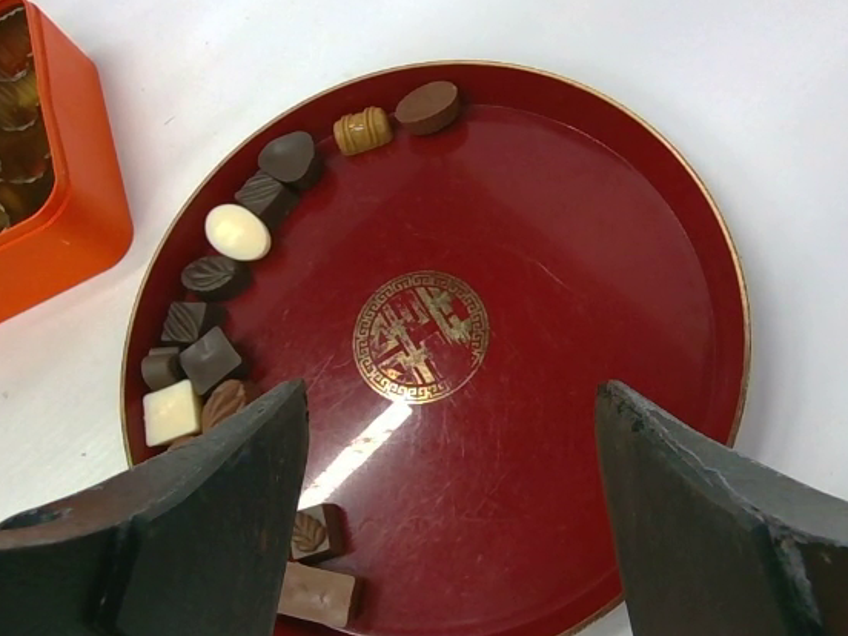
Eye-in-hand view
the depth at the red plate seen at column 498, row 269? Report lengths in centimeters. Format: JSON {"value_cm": 33.5}
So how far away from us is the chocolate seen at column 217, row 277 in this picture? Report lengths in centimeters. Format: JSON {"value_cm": 35.3}
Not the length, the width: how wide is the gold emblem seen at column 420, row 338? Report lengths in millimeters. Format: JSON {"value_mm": 69}
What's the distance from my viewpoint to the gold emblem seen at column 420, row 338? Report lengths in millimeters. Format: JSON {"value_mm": 330}
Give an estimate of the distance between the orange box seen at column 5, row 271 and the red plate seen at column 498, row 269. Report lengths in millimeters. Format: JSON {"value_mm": 269}
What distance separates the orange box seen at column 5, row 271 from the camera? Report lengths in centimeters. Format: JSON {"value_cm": 36.0}
